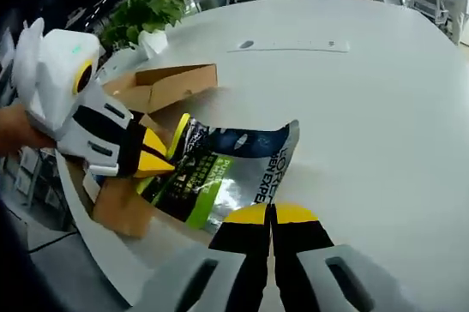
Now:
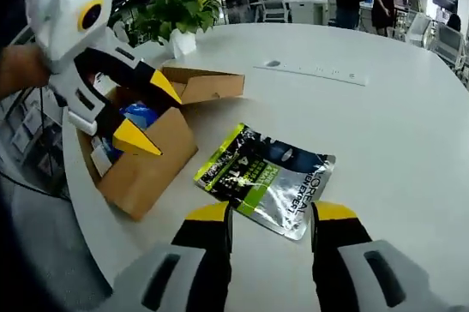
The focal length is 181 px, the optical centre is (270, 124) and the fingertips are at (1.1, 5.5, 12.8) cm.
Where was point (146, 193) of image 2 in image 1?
[141, 209]
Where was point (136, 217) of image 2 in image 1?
[137, 235]
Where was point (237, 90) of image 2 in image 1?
[210, 81]
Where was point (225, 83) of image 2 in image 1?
[196, 77]
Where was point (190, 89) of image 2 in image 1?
[158, 94]
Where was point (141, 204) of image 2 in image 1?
[139, 222]
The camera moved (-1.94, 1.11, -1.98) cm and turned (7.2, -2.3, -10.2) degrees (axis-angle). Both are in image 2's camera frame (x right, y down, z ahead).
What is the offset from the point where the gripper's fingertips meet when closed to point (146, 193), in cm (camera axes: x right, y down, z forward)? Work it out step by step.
Match in image 1: (141, 209)
Lens distortion: too large to triangulate
Depth ≈ 18.5 cm
Right of the camera ≈ -16.4 cm
Down from the camera ≈ 9.1 cm
From the fingertips = (right, down, depth) − fingertips = (-16.4, 9.1, 18.5) − (1.1, 5.5, 12.8) = (-17.5, 3.6, 5.7) cm
Between the fingers? no
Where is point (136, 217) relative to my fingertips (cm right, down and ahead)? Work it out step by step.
Match in image 1: (137, 235)
Lens distortion: too large to triangulate
Depth ≈ 16.9 cm
Right of the camera ≈ -17.9 cm
Down from the camera ≈ 12.5 cm
From the fingertips = (right, down, depth) − fingertips = (-17.9, 12.5, 16.9) − (1.1, 5.5, 12.8) = (-19.0, 7.0, 4.1) cm
Between the fingers? no
